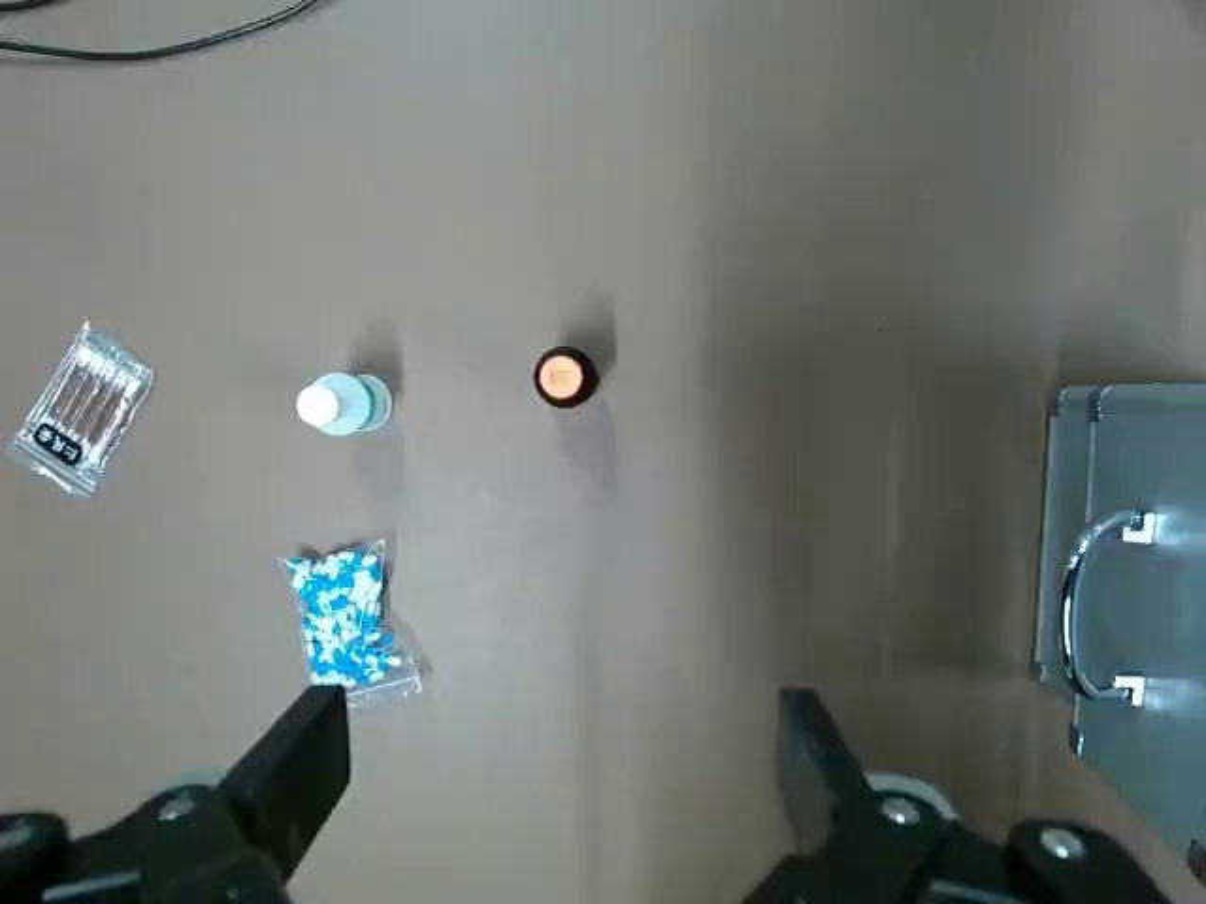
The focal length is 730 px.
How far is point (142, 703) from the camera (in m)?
0.64
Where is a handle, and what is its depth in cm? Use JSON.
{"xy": [1127, 526], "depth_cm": 42.0}
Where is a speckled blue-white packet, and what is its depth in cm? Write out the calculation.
Position in the image: (358, 654)
Endpoints: (335, 552), (373, 702)
Size in the image = √((373 - 335)² + (702 - 552)²) = 155 px
Actual size ≈ 13.6 cm
Distance = focal length · actual size / size in the image = 730 · 13.6 / 155 = 64.1 cm
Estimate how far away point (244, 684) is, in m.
0.63
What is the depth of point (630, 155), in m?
0.58
